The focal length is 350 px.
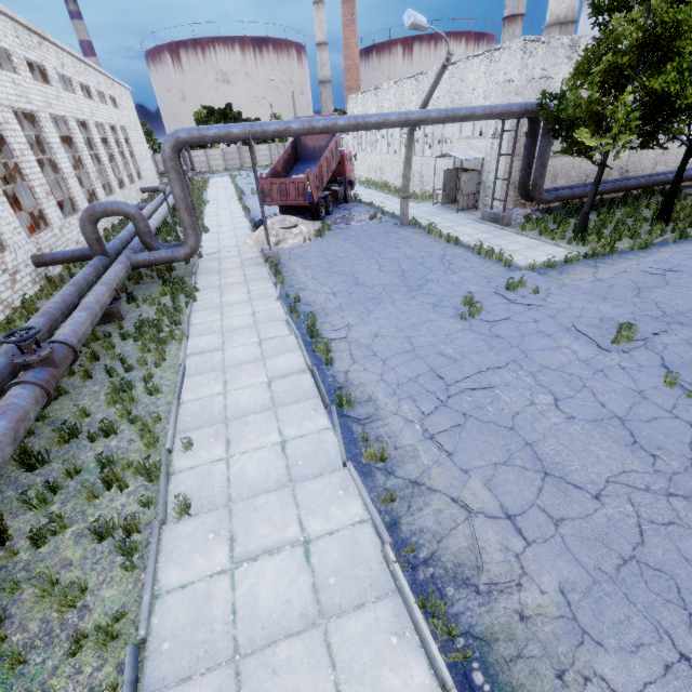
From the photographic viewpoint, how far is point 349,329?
10031 millimetres

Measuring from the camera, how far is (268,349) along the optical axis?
9383mm

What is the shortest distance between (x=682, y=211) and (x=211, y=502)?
25.1 metres

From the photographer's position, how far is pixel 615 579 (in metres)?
4.24

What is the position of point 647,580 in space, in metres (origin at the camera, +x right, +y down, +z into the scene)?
(3.66, 2.85, 4.21)

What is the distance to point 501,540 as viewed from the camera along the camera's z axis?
15.5ft

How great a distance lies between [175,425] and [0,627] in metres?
3.47

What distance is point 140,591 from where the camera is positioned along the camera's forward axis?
450cm

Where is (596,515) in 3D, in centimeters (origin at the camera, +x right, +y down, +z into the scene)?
(356, 241, 493)

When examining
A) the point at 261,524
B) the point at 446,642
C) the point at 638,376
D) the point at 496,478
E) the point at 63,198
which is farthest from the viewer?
the point at 63,198

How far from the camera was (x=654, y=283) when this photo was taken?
11117mm

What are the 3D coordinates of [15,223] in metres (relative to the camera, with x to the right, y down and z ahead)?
(-13.85, -5.15, 14.51)

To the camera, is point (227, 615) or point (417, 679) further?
point (227, 615)

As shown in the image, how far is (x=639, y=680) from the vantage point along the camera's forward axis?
348cm

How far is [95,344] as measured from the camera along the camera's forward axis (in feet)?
34.0

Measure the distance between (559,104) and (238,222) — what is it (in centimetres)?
1905

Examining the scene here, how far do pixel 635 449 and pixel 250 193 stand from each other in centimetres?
3846

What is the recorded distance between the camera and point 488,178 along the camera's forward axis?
2036cm

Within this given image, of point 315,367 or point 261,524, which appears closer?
point 261,524

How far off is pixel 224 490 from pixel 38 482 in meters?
3.46

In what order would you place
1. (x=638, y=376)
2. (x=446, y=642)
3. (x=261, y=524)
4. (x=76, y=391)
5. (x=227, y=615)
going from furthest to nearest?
(x=76, y=391) > (x=638, y=376) > (x=261, y=524) > (x=227, y=615) > (x=446, y=642)

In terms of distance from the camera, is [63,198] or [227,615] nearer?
[227,615]

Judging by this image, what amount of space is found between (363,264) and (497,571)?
12201mm
